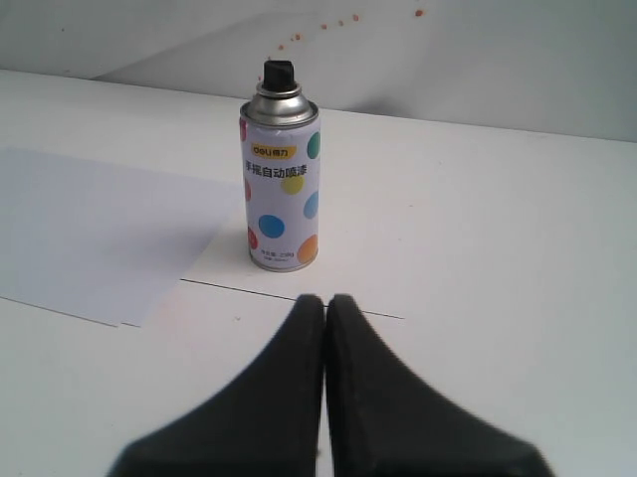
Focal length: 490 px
[request] What distance separates pixel (x=126, y=198) from the camera, in m? Reply in plain English.
[reply] It's about 0.500 meters away.
[request] Determine whether the paper at (x=95, y=232) is positioned farther from the camera than the spray can at (x=281, y=181).
[reply] yes
[request] If you stretched a string from the paper at (x=95, y=232) straight to the spray can at (x=281, y=181), how long would it be, in m? Reply in plain English.
[reply] Somewhere around 0.200 meters.
